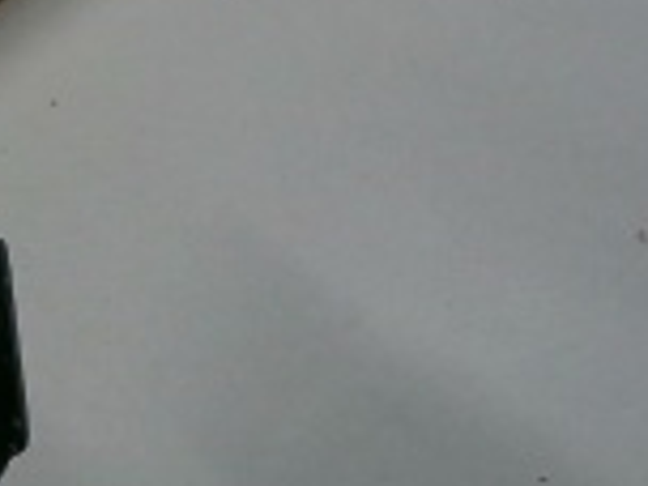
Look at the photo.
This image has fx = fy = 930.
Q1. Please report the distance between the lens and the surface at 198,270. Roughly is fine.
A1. 14 cm or so.

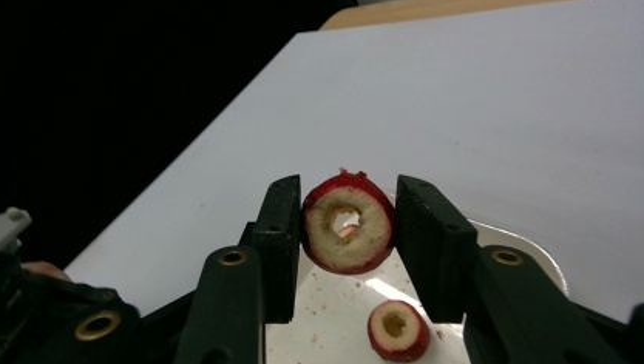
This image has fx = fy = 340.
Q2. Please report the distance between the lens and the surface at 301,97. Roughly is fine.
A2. 42 cm or so.

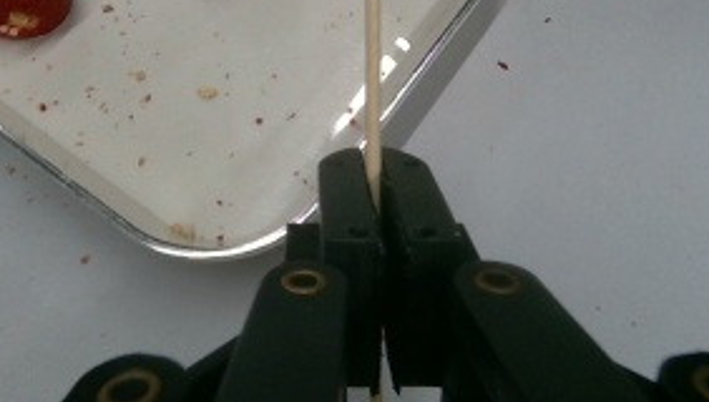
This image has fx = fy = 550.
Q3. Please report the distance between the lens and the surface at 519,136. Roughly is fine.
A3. 15 cm or so.

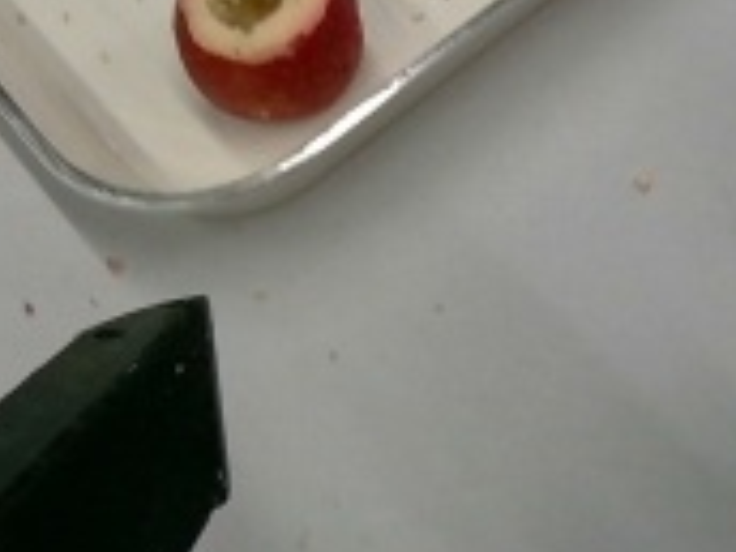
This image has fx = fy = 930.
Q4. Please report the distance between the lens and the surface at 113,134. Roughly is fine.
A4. 17 cm or so.

